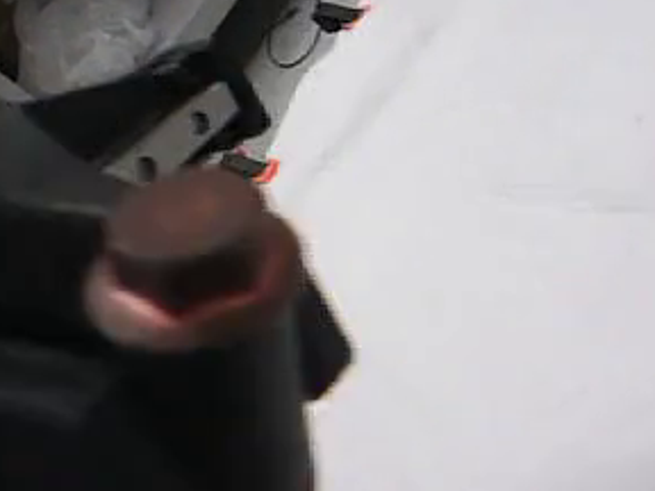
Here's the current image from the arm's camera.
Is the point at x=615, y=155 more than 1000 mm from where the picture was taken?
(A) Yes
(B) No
(B)
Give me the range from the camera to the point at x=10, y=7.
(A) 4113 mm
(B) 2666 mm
(B)
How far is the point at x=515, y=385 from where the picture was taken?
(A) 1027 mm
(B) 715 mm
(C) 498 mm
(C)
